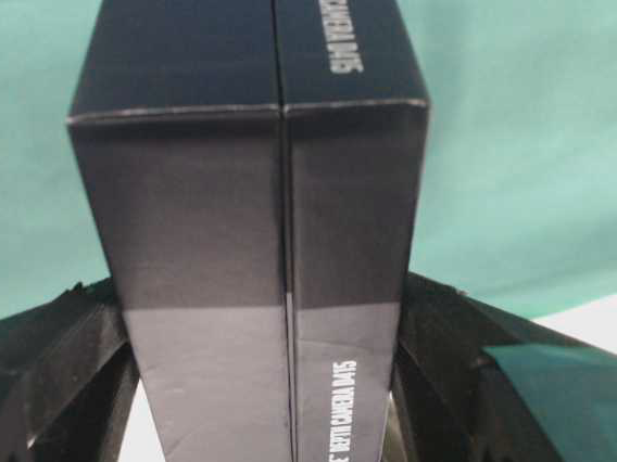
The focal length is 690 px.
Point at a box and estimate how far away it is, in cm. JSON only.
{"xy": [176, 122], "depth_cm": 10.0}
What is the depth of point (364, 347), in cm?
13.6
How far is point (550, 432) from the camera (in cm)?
8.9
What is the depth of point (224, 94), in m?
0.101
